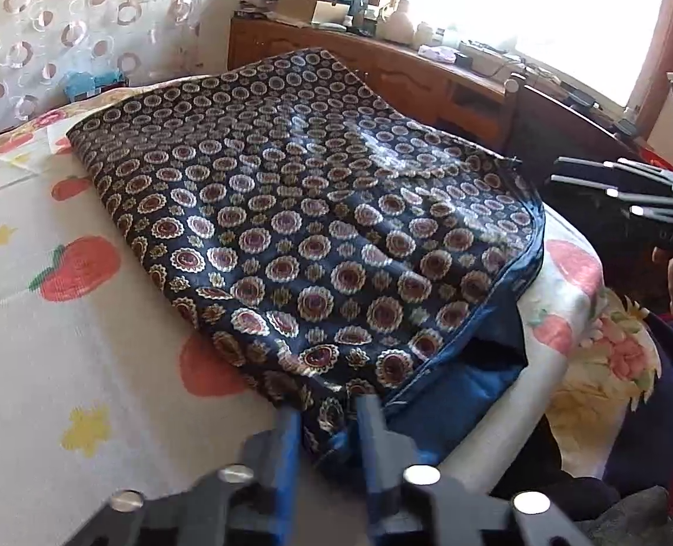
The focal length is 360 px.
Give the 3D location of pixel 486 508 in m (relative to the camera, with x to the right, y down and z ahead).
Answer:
(0.032, 0.047, 0.059)

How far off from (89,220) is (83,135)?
11.5 centimetres

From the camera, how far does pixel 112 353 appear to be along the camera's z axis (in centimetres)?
12.4

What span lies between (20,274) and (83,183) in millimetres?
92

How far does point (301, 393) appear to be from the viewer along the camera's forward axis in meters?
0.115

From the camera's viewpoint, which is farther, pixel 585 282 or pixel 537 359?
pixel 585 282

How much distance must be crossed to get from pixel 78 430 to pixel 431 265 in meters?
0.162

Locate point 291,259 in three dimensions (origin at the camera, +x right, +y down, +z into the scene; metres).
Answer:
(-0.021, -0.006, 0.165)

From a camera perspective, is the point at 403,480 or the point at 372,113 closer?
the point at 403,480

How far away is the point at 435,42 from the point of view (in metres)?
1.386

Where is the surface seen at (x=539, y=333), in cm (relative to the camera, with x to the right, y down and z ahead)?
(11.3, 3.0, 17.7)

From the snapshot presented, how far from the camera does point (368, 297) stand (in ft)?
0.498

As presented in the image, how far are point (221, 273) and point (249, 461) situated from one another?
3.64 inches

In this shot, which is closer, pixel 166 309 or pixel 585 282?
pixel 166 309

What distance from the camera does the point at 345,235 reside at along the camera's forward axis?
177 millimetres

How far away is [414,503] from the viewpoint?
65mm

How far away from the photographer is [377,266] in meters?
0.162

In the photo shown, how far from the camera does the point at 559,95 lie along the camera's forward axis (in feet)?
3.648

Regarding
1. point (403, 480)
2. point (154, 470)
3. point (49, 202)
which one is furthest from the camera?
point (49, 202)

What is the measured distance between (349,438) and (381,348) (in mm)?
40

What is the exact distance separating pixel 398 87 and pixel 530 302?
1342 millimetres

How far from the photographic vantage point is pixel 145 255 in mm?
156

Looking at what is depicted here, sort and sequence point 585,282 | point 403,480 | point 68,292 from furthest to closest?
1. point 585,282
2. point 68,292
3. point 403,480
